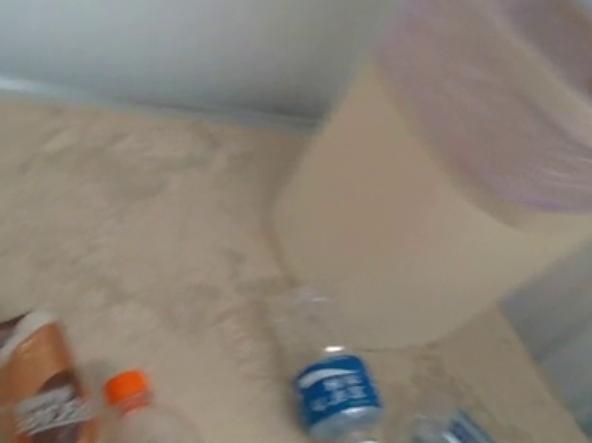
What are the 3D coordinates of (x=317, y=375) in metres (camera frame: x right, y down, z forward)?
(0.016, 0.122, 0.497)

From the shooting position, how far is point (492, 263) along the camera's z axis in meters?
0.535

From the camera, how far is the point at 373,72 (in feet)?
1.763

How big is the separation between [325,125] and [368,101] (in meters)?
0.074

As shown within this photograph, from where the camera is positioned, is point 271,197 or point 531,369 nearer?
point 271,197

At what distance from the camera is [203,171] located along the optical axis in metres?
0.677

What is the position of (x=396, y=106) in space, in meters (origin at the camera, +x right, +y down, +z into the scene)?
(0.077, -0.089, 0.513)

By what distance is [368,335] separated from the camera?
598 mm

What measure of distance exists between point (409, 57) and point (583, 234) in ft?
0.687

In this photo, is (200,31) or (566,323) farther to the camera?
(566,323)

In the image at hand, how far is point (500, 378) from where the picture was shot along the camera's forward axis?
0.716m

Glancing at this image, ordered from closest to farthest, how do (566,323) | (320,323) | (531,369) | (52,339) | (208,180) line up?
(52,339), (320,323), (208,180), (531,369), (566,323)

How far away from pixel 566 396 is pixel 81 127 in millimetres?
673

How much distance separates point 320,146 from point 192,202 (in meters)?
0.139

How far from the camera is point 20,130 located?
1.860 ft

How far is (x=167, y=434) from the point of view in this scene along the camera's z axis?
1.274ft

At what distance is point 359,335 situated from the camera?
23.56 inches

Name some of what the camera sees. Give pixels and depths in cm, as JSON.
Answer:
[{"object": "pink bin", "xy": [480, 169], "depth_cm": 47.2}]
